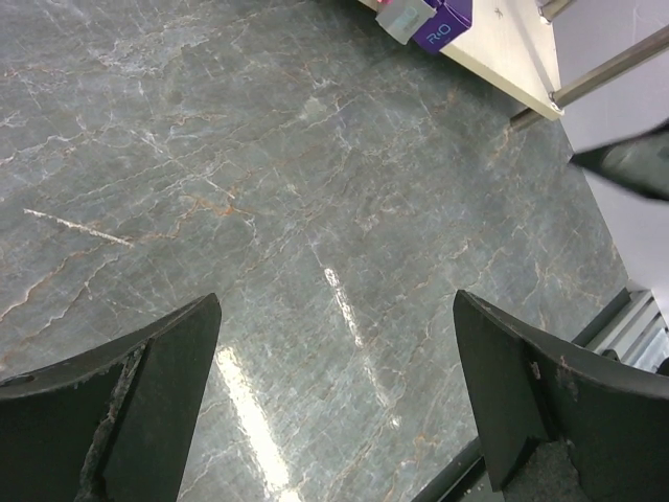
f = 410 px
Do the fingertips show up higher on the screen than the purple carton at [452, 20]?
no

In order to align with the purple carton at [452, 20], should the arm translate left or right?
right

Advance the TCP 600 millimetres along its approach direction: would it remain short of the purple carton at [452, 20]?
no

